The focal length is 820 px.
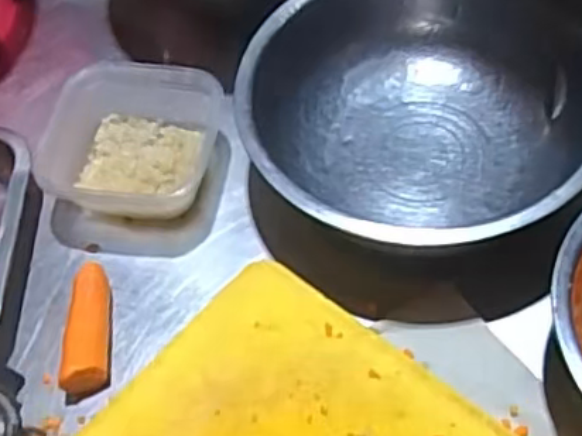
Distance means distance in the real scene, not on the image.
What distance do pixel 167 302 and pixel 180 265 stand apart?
28mm

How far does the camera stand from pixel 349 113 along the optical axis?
2.036 ft

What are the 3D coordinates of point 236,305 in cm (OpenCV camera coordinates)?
(-3.5, 5.7, 52.6)

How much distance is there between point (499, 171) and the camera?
57.5 centimetres

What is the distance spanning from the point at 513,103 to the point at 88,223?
0.320 meters

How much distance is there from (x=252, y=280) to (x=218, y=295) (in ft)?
0.080

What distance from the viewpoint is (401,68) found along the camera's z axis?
626mm

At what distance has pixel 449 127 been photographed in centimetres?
60.1

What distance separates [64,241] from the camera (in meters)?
0.582

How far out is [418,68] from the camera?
0.623 meters

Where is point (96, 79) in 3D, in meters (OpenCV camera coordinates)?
(-0.139, -0.099, 0.602)

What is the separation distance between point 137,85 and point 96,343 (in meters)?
0.194

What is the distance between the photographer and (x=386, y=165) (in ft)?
1.915

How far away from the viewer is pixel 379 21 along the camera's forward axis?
0.617m

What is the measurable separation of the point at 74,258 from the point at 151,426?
14.7cm

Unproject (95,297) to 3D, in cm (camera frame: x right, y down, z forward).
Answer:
(-12.5, 5.1, 53.2)

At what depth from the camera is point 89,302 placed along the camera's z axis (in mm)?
529
